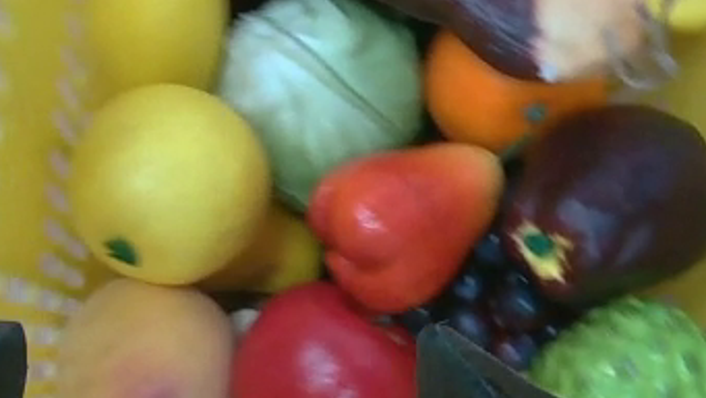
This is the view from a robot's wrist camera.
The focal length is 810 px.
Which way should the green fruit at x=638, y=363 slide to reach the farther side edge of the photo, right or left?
Left
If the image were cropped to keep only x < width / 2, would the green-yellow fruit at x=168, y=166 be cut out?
No
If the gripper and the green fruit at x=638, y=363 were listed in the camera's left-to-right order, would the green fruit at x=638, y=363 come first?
No
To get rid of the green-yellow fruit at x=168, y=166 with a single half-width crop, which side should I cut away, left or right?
Left
